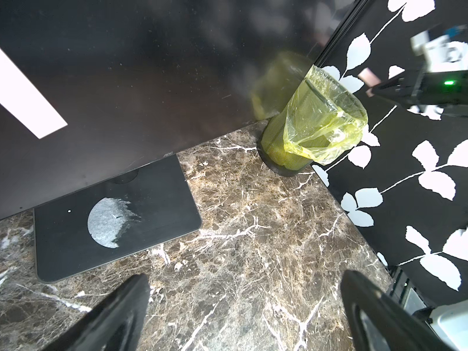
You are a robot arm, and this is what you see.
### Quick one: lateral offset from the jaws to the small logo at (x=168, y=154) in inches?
That's 4.1 inches to the left.

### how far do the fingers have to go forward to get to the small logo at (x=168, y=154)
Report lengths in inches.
Around 7.8 inches to go.

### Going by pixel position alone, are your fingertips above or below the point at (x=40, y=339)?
In the image, the fingertips are above the point at (x=40, y=339).

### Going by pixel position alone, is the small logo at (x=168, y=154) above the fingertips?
Yes.

